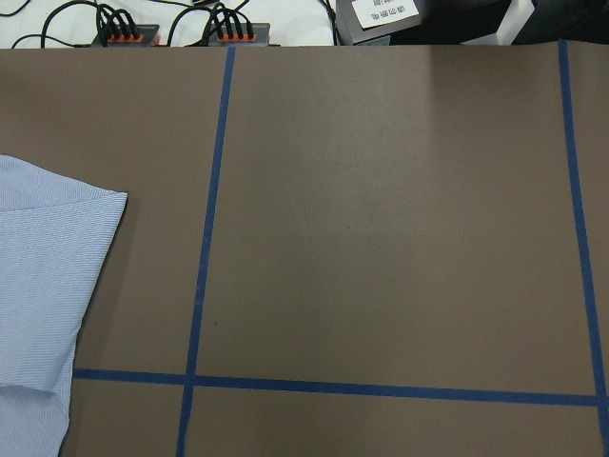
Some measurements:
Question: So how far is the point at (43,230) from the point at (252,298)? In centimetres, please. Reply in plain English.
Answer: I get 25.8 centimeters.

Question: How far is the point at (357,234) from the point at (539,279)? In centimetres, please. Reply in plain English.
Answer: About 19.1 centimeters.

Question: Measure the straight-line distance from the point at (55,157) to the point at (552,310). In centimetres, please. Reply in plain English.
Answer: It comes to 58.2 centimeters.

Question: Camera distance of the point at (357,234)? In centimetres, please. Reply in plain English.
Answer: Roughly 47.7 centimeters from the viewpoint.

